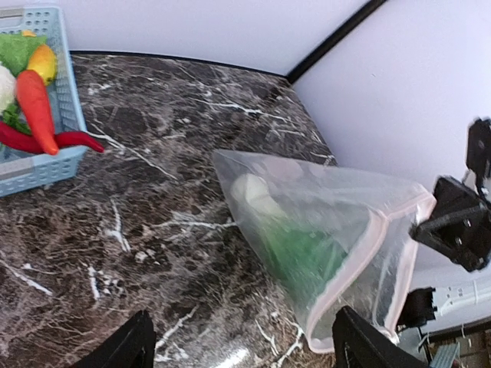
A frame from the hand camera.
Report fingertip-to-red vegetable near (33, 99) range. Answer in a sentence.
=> The red vegetable near (33, 99) is 30.2 centimetres away.
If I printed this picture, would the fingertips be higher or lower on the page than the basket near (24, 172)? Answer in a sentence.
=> The fingertips are lower in the picture.
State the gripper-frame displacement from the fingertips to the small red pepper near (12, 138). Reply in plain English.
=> 26.4 centimetres left, 4.6 centimetres up and 16.0 centimetres forward to reach the small red pepper near (12, 138).
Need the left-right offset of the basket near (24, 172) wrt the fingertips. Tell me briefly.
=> Roughly 21.5 centimetres left.
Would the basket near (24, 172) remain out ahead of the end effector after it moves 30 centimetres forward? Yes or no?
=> no
